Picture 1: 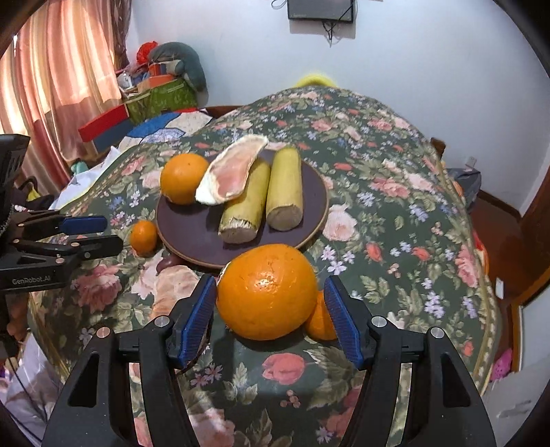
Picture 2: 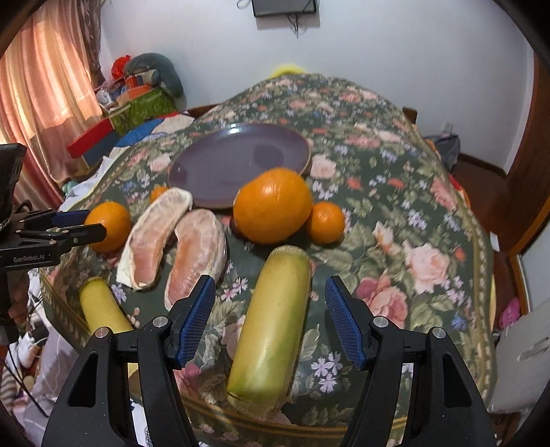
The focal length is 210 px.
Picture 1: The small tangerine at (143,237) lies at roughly 183 mm from the camera.
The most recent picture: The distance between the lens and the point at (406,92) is 1019 mm.
